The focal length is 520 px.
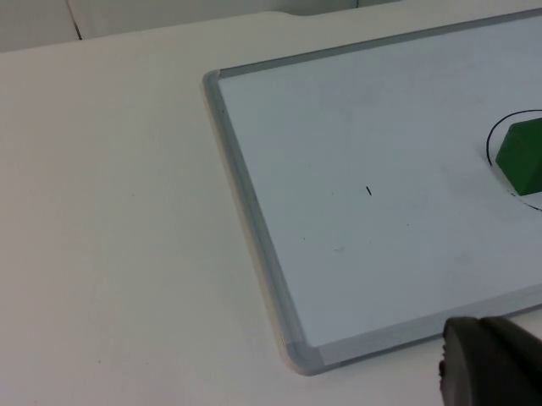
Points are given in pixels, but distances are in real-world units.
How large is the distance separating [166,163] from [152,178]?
24 millimetres

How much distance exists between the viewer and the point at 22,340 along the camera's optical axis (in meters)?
0.41

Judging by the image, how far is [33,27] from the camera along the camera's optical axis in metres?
0.67

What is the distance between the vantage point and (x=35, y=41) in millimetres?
686

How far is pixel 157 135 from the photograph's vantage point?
1.861ft

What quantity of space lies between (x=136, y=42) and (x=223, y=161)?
25.7cm

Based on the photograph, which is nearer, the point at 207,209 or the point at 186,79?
the point at 207,209

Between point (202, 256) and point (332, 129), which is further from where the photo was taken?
point (332, 129)

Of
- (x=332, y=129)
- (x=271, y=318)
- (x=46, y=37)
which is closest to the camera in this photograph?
(x=271, y=318)

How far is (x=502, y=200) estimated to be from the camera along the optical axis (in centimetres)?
49.4

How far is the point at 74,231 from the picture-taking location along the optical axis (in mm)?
484

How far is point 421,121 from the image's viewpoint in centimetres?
56.7

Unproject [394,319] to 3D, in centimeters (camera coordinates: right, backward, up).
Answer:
(9.6, -41.7, -8.6)

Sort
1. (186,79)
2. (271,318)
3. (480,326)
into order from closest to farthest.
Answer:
(480,326), (271,318), (186,79)

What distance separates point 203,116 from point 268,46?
15.5cm

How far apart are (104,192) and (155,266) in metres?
0.11

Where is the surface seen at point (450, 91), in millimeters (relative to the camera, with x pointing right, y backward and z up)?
(202, -599, 138)

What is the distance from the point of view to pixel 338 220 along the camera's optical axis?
483 millimetres

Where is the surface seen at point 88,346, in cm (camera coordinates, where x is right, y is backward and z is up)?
(-14.6, -41.0, -10.5)

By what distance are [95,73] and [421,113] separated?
1.286 feet

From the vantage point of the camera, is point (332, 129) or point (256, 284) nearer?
point (256, 284)

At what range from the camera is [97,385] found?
1.278ft

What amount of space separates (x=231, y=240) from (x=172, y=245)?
5.4cm
